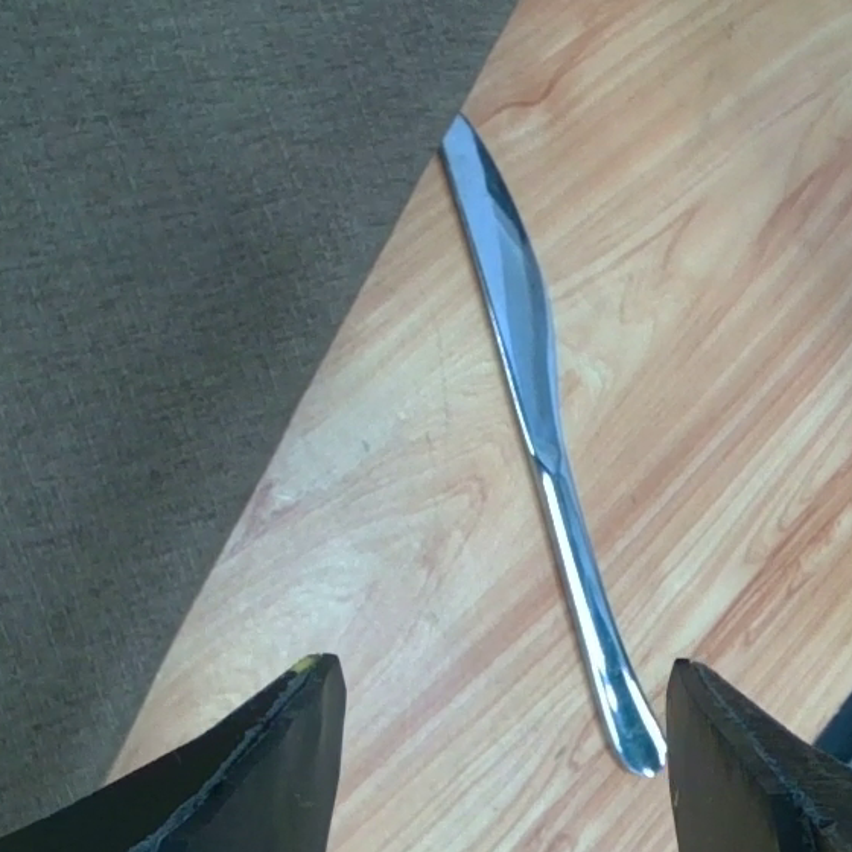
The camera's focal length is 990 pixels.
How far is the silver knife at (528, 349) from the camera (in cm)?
32.2
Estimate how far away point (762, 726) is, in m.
0.113
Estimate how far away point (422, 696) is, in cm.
29.9
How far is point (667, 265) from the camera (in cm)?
34.2
